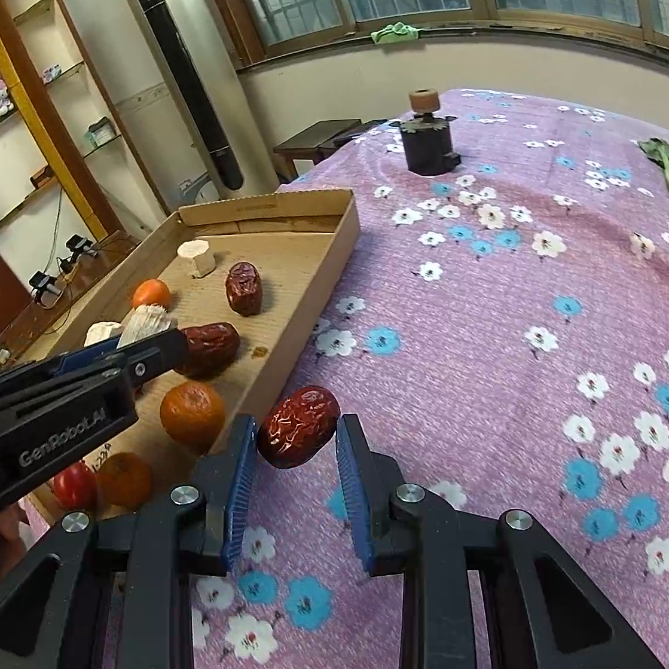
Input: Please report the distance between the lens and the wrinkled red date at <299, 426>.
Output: 4.6 inches.
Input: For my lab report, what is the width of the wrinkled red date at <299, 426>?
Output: 0.8 inches.
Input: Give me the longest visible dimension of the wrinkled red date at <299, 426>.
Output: 1.3 inches.
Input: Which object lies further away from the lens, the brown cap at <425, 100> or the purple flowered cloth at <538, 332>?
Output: The brown cap.
